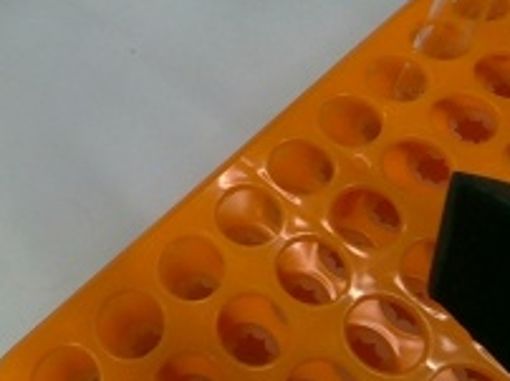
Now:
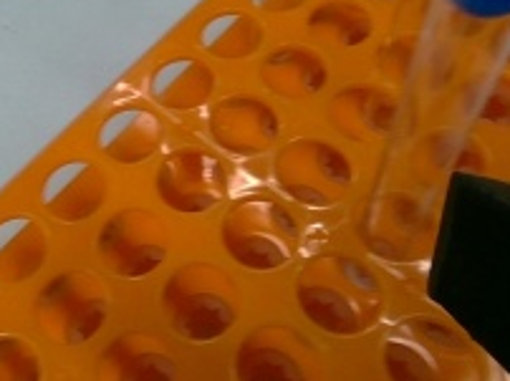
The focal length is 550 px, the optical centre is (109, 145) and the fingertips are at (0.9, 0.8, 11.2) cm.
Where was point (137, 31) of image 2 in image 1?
[265, 65]
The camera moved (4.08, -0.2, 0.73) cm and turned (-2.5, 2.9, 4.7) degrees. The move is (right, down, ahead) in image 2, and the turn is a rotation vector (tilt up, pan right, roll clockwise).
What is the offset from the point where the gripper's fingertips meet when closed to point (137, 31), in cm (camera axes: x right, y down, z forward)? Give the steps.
Match in image 1: (265, 65)
Lens distortion: small
With the camera's turn undone = (265, 65) rotated by (2.5, -2.9, -4.7) degrees = (228, 30)
Shift in x = 228 - 137 = 91 px
Pixels from centre = 228 - 109 = 119 px
Depth = (focal length * move right - pixels from centre * move ahead) / shift = (550 * 4.08 - 119 * 0.73) / 91 = (2244 - 86.87) / 91 = 2157.13 / 91 = 23.7 cm
Right of the camera = (x - centre x) * depth / focal length = (137 - 109) * 23.7 / 550 = 1.2 cm
Down from the camera = (y - centre y) * depth / focal length = (31 - 145) * 23.7 / 550 = -4.9 cm
Offset = (right, down, depth) - fingertips = (1.2, -4.9, 23.7) - (0.9, 0.8, 11.2) = (0.3, -5.7, 12.5) cm
Between the fingers? no
